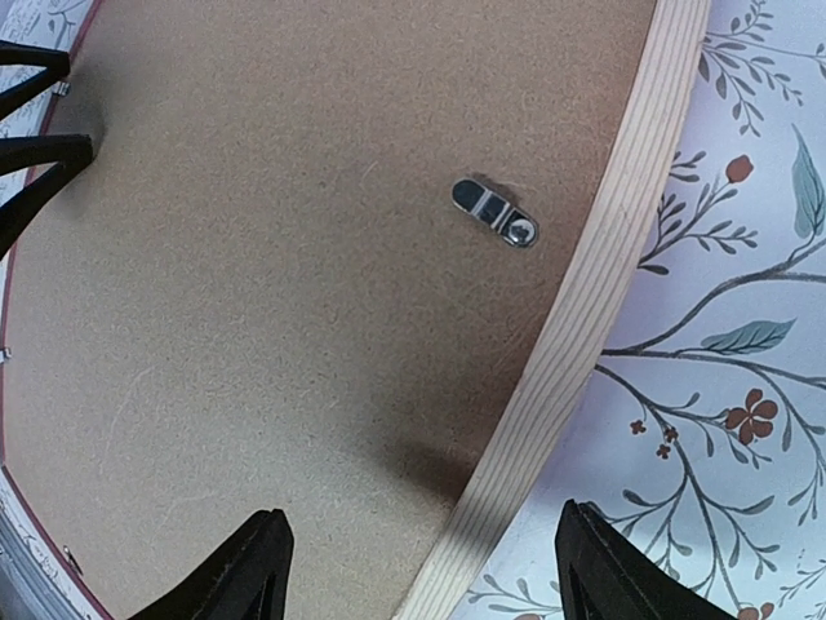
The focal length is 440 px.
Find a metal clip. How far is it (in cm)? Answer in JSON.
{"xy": [474, 199], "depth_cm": 10.9}
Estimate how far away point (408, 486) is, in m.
0.120
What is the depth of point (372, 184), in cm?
12.1
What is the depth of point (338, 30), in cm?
12.4
